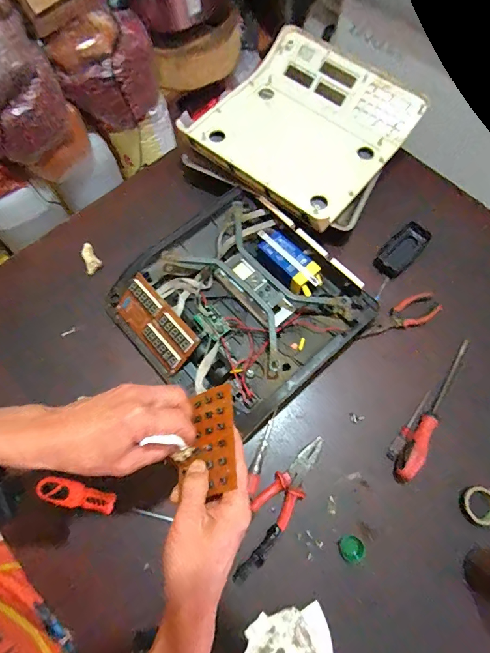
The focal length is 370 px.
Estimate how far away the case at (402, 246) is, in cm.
67.3
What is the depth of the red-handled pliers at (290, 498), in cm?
51.3
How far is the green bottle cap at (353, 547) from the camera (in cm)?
50.2
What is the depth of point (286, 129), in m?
0.673
